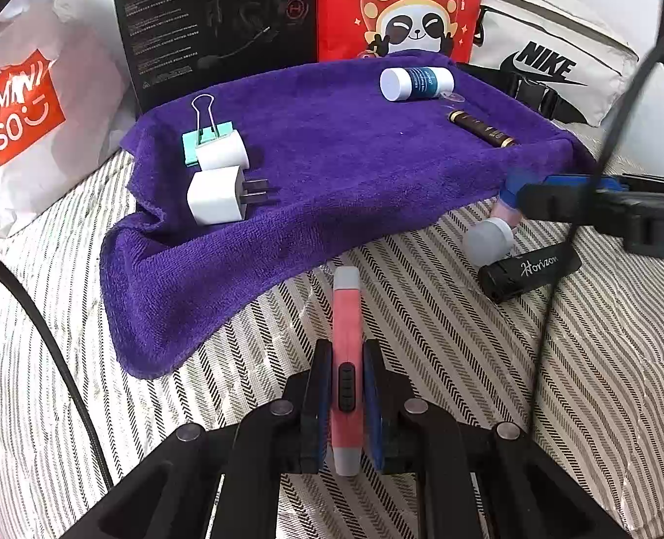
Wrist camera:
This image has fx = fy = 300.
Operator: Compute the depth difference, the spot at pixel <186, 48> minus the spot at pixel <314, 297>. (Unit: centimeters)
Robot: 7.2 centimeters.
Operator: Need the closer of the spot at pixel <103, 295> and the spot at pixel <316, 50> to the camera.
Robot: The spot at pixel <103, 295>.
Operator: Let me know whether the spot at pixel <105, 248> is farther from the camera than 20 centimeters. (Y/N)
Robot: N.
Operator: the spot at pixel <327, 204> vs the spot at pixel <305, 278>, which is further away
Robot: The spot at pixel <305, 278>.
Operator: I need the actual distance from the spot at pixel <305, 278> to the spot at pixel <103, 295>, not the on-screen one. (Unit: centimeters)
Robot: 10.2 centimeters.
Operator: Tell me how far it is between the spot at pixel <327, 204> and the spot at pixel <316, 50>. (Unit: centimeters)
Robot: 26.8 centimeters.
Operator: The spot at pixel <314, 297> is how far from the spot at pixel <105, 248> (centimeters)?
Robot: 10.5 centimeters.
